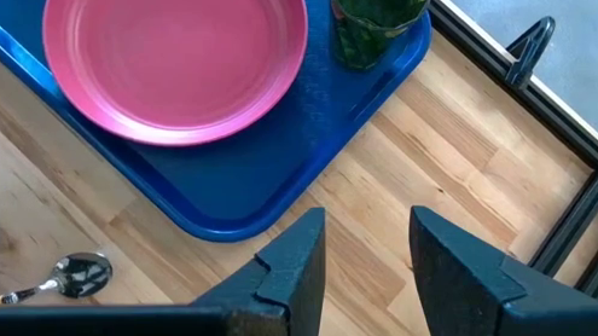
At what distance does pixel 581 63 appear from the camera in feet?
4.48

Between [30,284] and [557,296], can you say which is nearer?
[557,296]

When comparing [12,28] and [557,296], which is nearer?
[557,296]

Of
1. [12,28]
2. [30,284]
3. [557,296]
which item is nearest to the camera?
[557,296]

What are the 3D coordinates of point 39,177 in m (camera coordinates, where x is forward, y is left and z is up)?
(0.403, 0.251, -0.008)

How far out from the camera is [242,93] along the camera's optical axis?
41.2 centimetres

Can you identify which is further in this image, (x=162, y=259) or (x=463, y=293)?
(x=162, y=259)

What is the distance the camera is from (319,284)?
0.09m

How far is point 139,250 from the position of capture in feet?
1.29

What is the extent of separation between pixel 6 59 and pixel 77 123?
96 millimetres

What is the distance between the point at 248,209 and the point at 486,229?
253 mm

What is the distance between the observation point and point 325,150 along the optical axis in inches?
15.78

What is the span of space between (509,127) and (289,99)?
253 mm

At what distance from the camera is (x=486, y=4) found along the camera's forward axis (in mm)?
1398

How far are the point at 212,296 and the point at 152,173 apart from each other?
1.183 feet

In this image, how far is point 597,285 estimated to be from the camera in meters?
0.38

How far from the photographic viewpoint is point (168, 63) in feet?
1.37

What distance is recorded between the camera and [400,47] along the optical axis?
427 mm

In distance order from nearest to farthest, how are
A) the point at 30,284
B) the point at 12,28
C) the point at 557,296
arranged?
the point at 557,296 → the point at 30,284 → the point at 12,28

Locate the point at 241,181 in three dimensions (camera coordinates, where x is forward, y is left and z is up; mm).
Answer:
(406, 57, -14)

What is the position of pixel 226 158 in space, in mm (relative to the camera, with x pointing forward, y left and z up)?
(409, 73, 10)

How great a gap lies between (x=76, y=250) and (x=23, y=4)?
0.26 meters

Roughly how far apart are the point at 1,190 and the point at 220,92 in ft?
0.74
